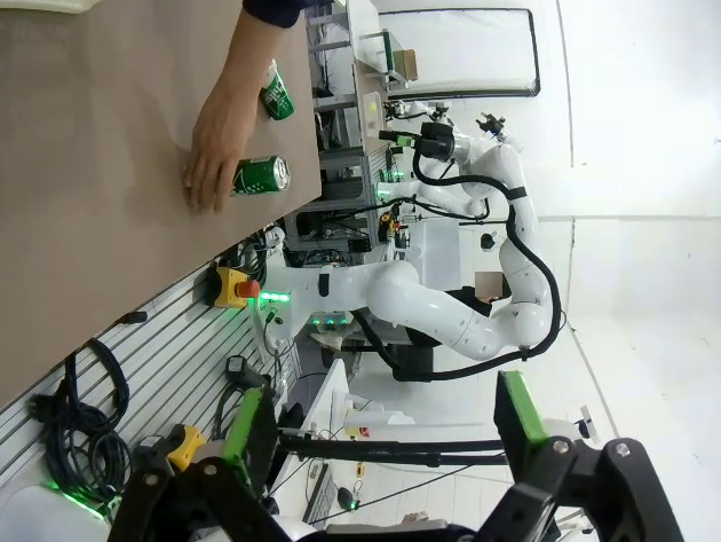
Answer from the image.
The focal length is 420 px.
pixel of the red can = no red can in this image
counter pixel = column 86, row 134
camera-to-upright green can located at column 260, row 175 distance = 21.5 in
